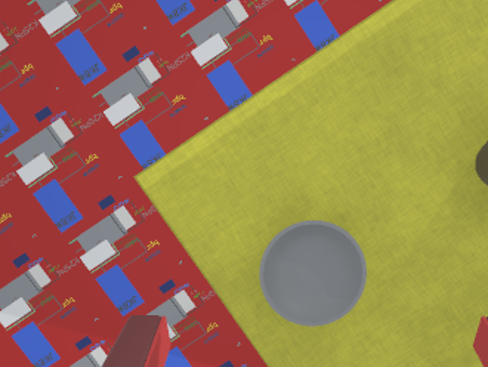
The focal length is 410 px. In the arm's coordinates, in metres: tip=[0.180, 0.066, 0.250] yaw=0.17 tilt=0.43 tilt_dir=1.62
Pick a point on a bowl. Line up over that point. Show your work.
Bowl: at (312, 273)
Spot straight below the gripper: (283, 232)
Gap right in the image ≈ 0.024 m
Gap up in the image ≈ -0.033 m
Image right, in the arm's axes = (cos(yaw), sin(yaw)) = (cos(0.17), sin(0.17)) = (0.986, 0.169)
Image up, in the arm's axes = (-sin(yaw), cos(yaw)) = (-0.169, 0.986)
Move = gap right * image right + gap up * image up = 0.024 * (0.986, 0.169) + (-0.033) * (-0.169, 0.986) = (0.029, -0.028) m
Target = tip + move = (0.180, 0.066) + (0.029, -0.028) = (0.209, 0.038) m
Length of the move = sqrt(0.029^2 + (-0.028)^2) = 0.040 m
Already lined up (within 0.02 m)? 0.040 >= 0.02, so no
